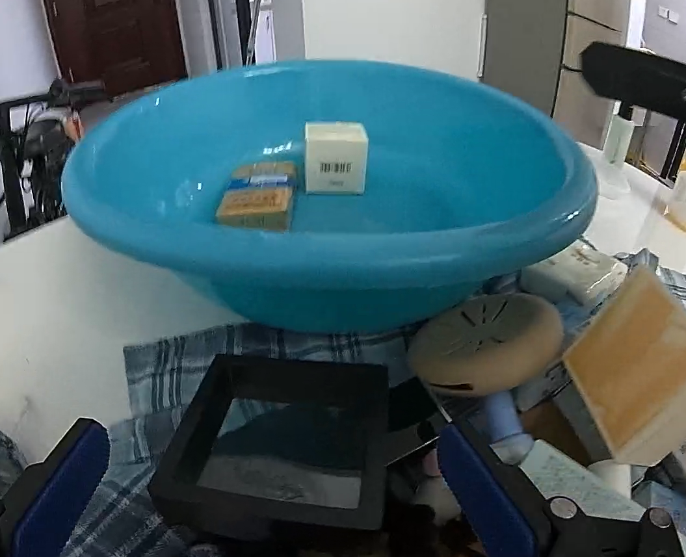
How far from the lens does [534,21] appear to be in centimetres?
130.7

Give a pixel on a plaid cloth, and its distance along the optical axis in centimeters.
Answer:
(157, 368), 19.8 centimeters

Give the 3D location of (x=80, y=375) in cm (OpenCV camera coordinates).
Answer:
(-15.3, 5.6, 19.3)

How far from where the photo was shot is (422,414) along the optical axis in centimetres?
16.0

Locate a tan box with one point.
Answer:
(648, 368)

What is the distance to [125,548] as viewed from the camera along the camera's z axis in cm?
10.8

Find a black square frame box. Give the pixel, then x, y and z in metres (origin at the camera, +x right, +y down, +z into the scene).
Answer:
[281,446], at (-0.019, 0.056, 0.124)

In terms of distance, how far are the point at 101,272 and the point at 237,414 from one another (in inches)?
7.65

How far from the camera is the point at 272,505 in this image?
0.094 meters

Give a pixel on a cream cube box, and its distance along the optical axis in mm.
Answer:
(336,157), 321 mm

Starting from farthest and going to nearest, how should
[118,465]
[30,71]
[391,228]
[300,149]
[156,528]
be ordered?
[30,71] > [300,149] > [391,228] > [118,465] > [156,528]

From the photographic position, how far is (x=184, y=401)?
18.6 cm

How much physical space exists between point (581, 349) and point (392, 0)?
5.357 ft

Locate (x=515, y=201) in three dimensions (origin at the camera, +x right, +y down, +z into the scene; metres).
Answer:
(0.127, -0.057, 0.268)

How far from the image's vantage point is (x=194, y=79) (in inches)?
12.51

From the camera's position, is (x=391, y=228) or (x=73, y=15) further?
(x=73, y=15)

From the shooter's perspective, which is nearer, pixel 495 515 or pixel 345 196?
pixel 495 515

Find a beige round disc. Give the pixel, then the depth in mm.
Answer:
[486,342], 174 mm

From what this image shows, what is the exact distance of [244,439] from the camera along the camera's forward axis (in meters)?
0.129

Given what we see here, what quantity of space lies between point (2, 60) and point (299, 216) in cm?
215.8

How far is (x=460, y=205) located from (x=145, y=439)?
11.53 inches

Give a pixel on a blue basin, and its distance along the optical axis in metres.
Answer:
(404, 258), 0.124 metres

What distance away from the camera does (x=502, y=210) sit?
284mm
